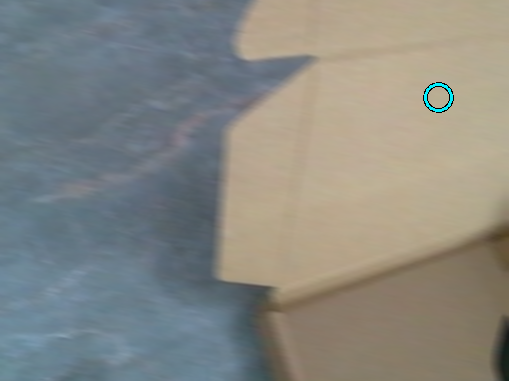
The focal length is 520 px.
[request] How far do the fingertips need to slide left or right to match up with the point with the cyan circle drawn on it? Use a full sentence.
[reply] Compared with the fingertips, the point with the cyan circle drawn on it sits off to the side by 9.4 cm right.
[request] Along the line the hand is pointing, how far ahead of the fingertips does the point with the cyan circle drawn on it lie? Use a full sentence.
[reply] Ignoring sideways offset, the point with the cyan circle drawn on it is ahead of the fingertips along the gripper's axis by 16.6 cm.
